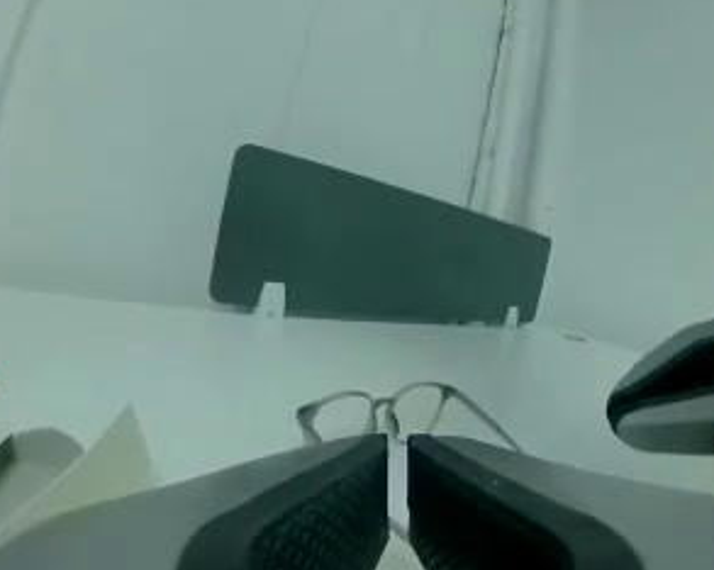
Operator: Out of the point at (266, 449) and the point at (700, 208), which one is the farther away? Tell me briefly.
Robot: The point at (700, 208) is the farther one.
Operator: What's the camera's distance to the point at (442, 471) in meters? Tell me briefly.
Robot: Roughly 0.089 metres.
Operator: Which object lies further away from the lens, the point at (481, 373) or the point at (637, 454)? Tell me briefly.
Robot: The point at (481, 373) lies farther out.
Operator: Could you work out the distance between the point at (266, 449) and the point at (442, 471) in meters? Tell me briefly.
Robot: It comes to 0.205 metres.
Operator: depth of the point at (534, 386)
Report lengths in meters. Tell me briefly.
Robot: I'd estimate 0.484 metres.
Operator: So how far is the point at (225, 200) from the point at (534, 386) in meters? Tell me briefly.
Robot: Just about 0.528 metres.
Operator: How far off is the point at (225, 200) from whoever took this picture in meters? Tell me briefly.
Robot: I'd estimate 0.532 metres.
